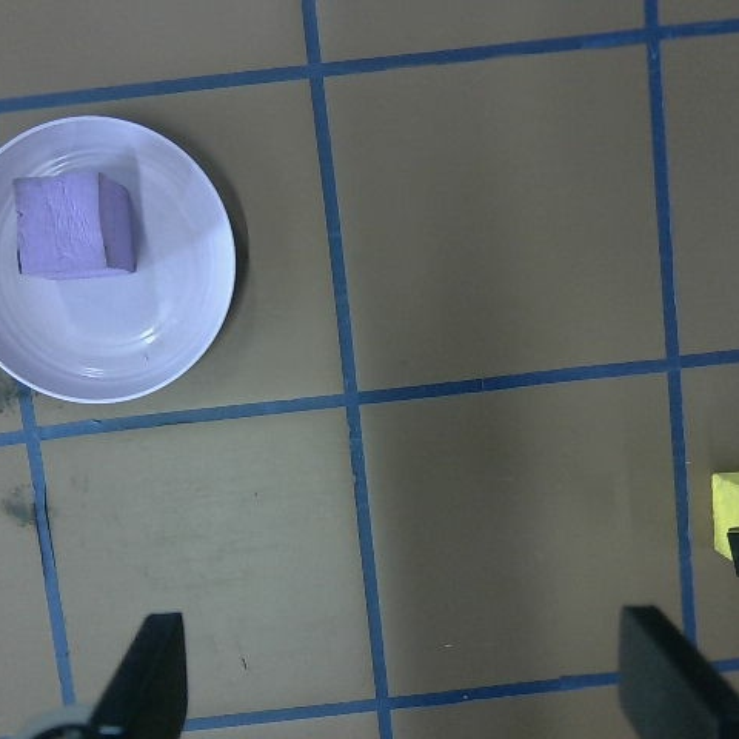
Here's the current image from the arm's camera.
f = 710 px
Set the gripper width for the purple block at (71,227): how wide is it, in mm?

81 mm

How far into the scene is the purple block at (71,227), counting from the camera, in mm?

452 mm

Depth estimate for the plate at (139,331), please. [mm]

518 mm

